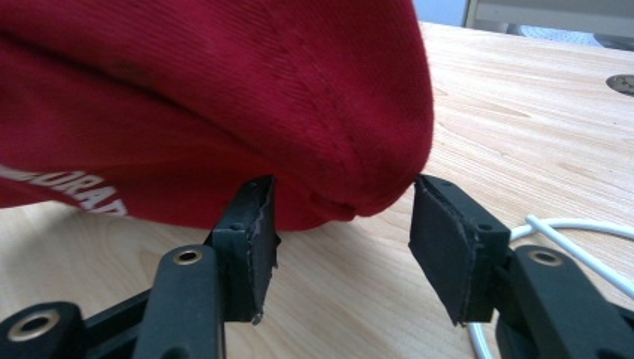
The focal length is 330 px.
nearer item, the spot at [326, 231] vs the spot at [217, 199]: The spot at [217, 199]
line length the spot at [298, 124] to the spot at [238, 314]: 5 cm
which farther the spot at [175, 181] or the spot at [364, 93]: The spot at [175, 181]
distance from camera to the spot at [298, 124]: 8 cm
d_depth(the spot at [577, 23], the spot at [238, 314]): 98 cm
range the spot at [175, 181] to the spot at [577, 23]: 140 cm
